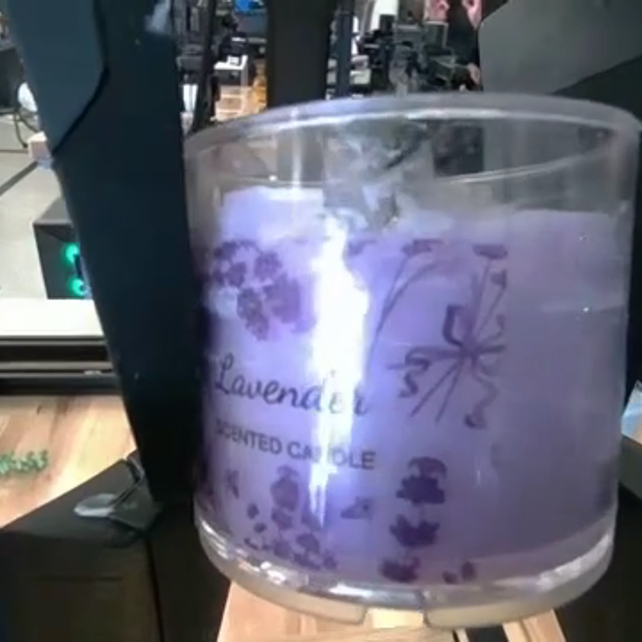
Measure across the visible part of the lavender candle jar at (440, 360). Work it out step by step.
True size ≈ 4.2 cm
Edge pixels: (205, 360), (625, 360)
Apparent size = 625 − 205 = 420 px
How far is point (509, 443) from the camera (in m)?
0.05
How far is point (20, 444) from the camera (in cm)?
46.7
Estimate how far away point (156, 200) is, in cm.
5.1
